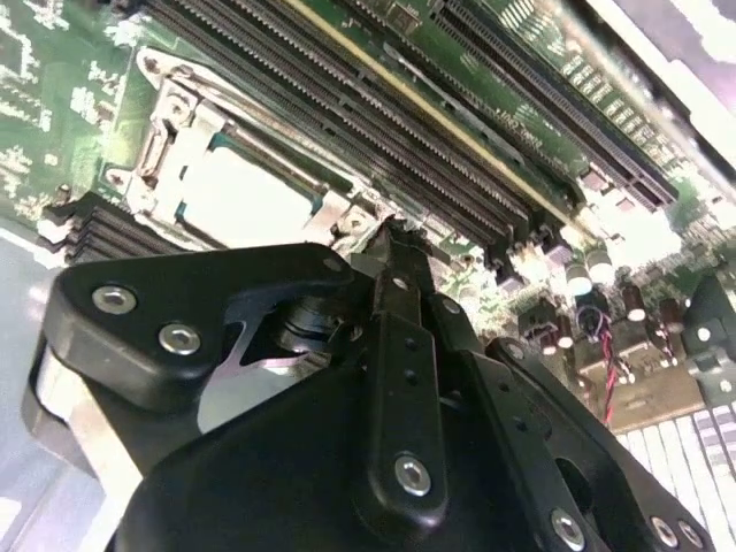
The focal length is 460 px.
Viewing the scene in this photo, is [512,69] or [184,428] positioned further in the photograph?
[512,69]

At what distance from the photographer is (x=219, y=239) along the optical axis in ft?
0.598

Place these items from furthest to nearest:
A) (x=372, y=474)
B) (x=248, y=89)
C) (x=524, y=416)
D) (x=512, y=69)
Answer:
(x=248, y=89), (x=512, y=69), (x=524, y=416), (x=372, y=474)

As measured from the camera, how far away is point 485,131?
13.3 centimetres

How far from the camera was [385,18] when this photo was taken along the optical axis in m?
0.120

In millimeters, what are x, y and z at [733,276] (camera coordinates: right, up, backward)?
(124, -1, -152)

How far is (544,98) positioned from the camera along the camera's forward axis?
11.7 cm

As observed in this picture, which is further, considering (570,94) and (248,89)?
(248,89)

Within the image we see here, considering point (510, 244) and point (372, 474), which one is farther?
point (510, 244)

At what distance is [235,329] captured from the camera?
9.4cm

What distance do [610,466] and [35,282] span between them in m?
0.229

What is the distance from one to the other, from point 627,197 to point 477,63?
2.59 inches

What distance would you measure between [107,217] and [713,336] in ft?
0.784

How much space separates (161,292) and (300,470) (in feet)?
0.123

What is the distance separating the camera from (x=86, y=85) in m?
0.151

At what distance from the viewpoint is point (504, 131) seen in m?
0.136

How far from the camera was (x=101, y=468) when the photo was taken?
0.067 meters

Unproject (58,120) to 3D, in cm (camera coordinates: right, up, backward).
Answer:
(-11.1, 5.6, -16.3)

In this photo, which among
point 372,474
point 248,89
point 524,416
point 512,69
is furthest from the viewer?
point 248,89

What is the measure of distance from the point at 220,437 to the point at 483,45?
104 millimetres

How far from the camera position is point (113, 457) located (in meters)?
0.065

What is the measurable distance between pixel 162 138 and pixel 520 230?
0.125m

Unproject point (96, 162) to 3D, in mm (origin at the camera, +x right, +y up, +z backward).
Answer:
(-104, 43, -174)
